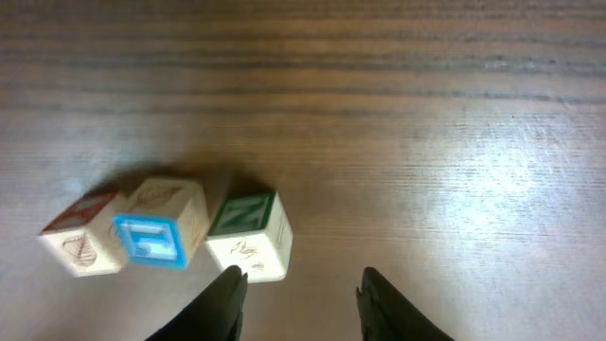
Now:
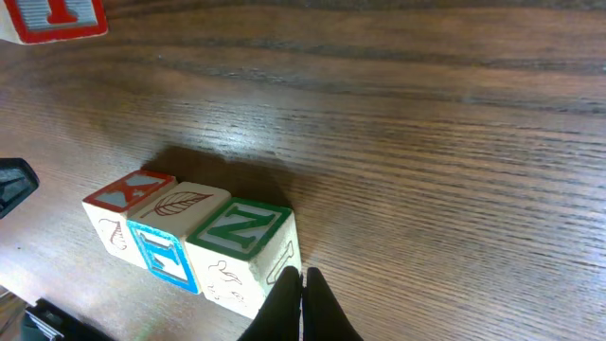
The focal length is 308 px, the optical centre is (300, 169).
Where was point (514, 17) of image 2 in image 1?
[180, 68]
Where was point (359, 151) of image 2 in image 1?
[137, 144]
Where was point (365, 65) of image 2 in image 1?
[121, 95]
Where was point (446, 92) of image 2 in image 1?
[167, 106]
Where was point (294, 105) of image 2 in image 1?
[89, 122]
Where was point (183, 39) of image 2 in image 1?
out of view
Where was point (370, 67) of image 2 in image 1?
[124, 96]
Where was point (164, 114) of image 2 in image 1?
out of view
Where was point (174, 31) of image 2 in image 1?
out of view
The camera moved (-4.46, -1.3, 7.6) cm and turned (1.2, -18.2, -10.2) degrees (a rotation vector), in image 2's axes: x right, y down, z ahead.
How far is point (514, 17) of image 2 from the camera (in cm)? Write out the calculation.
Same point in image 1: (180, 68)
Lens distortion: small
Corrected for the turn = (180, 68) rotated by (-1.2, 18.2, 10.2) degrees = (301, 71)
Shift in x = 301 - 514 = -213 px
Pixels from centre = 301 - 300 = 1 px
Depth = (focal length * move right - pixels from centre * move ahead) / shift = (308 * (-4.46) - 1 * 7.6) / (-213) = (-1373.68 - 7.6) / (-213) = -1381.28 / (-213) = 6.5 cm
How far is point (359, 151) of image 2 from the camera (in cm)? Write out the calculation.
Same point in image 1: (137, 144)
Lens distortion: small
Corrected for the turn = (137, 144) rotated by (-1.2, 18.2, 10.2) degrees = (253, 135)
Shift in x = 253 - 359 = -106 px
Pixels from centre = 253 - 300 = -47 px
Depth = (focal length * move right - pixels from centre * move ahead) / shift = (308 * (-4.46) - (-47) * 7.6) / (-106) = (-1373.68 - (-357.2)) / (-106) = -1016.48 / (-106) = 9.6 cm
